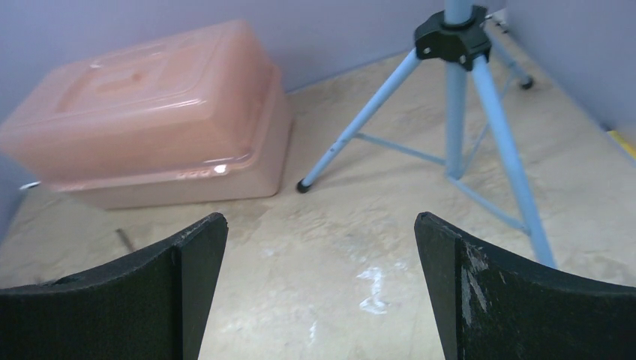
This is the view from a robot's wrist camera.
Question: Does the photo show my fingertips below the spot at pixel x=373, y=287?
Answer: No.

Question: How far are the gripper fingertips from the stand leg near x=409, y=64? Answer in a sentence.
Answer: The stand leg near x=409, y=64 sits 19.9 cm from the gripper's fingertips.

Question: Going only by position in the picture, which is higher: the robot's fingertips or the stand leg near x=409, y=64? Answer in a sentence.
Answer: The stand leg near x=409, y=64 is higher in the picture.

